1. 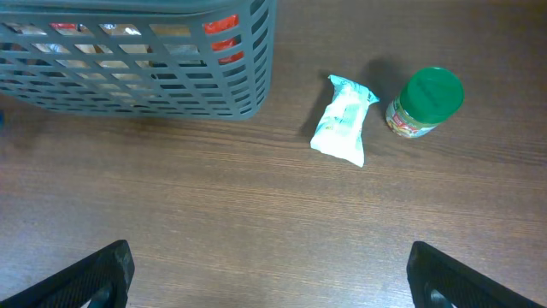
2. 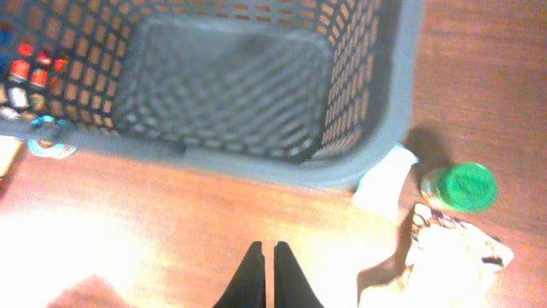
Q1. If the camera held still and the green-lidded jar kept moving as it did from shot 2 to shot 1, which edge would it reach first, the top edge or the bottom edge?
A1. the top edge

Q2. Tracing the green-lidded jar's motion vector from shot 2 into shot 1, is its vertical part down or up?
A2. up

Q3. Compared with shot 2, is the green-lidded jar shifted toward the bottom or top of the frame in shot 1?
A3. top

